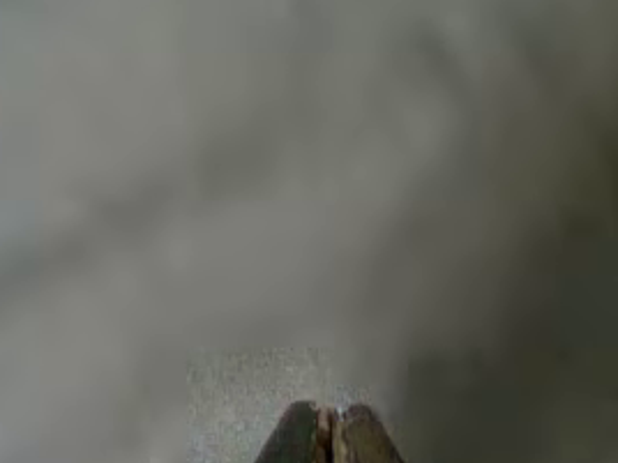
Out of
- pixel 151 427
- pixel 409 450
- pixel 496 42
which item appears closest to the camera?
pixel 496 42

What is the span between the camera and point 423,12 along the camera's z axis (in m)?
0.155

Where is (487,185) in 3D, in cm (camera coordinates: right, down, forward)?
(3.8, -1.0, 15.7)

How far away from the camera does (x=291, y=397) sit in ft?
0.591

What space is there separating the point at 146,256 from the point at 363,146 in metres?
0.061

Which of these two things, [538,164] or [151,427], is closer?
[538,164]

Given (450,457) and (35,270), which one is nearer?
(450,457)

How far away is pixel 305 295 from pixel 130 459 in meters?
0.066

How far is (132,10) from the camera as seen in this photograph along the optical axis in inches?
6.92

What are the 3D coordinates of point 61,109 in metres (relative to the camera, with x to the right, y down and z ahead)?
(-0.062, -0.031, 0.186)

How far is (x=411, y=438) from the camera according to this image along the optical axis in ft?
0.566

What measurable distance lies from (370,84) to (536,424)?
82 mm

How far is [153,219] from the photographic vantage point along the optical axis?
0.183 metres

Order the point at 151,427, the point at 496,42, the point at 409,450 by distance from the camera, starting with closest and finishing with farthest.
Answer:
the point at 496,42 → the point at 409,450 → the point at 151,427

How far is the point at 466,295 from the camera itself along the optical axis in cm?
16.3

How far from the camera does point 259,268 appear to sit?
6.97 inches

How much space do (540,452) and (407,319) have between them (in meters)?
0.040

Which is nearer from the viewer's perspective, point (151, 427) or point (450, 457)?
point (450, 457)

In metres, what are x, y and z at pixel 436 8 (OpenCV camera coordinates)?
(0.027, -0.047, 0.154)

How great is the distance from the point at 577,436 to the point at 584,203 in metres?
0.050

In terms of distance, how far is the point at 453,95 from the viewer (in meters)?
0.156

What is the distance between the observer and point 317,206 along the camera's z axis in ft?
0.557

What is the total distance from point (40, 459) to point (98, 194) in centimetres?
7.5
